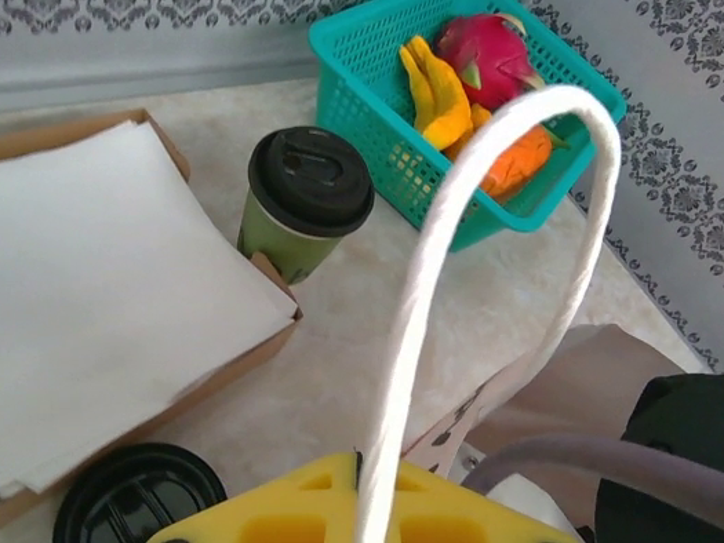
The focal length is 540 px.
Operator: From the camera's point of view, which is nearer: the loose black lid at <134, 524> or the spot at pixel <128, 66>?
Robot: The loose black lid at <134, 524>
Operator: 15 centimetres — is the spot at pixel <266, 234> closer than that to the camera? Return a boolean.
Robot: False
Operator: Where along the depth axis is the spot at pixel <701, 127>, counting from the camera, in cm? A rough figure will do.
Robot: 63 centimetres
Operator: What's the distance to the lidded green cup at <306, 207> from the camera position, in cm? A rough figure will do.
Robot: 35 centimetres
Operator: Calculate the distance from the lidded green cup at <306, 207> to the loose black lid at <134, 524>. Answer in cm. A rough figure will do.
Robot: 21 centimetres
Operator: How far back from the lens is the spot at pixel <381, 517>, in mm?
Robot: 68 millimetres
